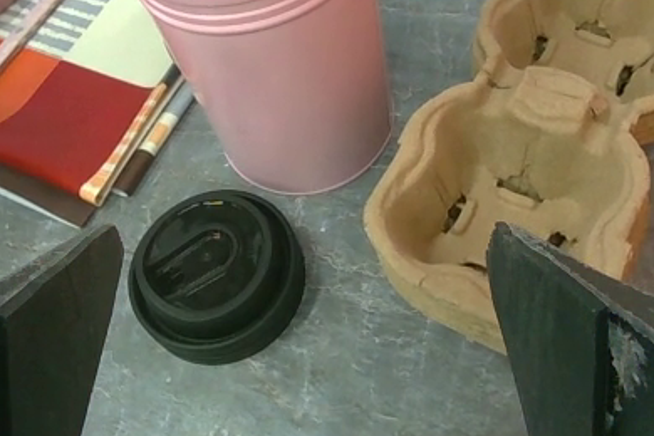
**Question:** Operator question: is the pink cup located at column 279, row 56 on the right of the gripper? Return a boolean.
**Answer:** false

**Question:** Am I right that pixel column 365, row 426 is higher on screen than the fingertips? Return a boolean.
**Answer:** false

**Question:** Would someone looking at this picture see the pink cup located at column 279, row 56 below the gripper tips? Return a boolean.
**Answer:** false

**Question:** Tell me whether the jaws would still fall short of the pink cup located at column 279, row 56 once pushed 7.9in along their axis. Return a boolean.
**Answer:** false

